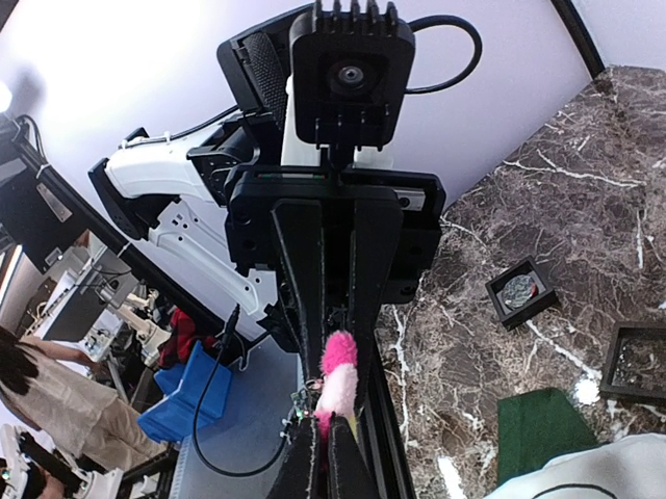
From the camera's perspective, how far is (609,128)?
0.412m

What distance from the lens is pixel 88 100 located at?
536mm

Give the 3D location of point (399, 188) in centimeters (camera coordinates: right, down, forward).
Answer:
(3.5, -2.8, 15.9)

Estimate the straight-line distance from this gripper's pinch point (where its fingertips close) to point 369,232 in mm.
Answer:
73

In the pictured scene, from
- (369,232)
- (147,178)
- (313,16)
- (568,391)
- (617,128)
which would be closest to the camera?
(313,16)

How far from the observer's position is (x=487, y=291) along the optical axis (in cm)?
39.4

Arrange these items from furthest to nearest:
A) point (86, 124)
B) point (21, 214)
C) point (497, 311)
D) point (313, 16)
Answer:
point (21, 214)
point (86, 124)
point (497, 311)
point (313, 16)

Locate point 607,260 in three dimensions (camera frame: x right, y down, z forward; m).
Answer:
(0.311, 0.012, 0.305)

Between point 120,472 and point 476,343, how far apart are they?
0.938 metres

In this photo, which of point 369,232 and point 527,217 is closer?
point 369,232

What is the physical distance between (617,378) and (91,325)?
1144 millimetres

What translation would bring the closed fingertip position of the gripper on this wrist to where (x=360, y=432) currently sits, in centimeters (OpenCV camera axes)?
(4.5, 17.4, 30.5)

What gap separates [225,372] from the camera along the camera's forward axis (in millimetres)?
738

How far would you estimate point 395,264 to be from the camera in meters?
0.171

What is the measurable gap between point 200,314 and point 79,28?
64.2cm

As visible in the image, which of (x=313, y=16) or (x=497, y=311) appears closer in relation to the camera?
(x=313, y=16)

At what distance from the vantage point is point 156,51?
0.513 metres

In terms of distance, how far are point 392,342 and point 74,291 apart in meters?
0.792

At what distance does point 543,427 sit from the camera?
0.244 m

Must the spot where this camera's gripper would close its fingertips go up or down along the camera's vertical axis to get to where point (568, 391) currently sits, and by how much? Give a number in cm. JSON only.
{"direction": "down", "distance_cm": 7.8}

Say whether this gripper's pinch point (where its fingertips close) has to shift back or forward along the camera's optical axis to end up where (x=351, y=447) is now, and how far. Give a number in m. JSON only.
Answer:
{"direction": "back", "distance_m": 0.020}

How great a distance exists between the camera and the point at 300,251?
128 millimetres

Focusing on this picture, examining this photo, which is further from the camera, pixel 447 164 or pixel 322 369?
pixel 447 164

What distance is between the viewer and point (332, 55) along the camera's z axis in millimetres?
90

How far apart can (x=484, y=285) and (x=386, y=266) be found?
356mm

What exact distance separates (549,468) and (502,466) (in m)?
0.122

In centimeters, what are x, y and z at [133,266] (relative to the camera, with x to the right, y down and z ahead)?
(-39.3, 3.5, 66.8)
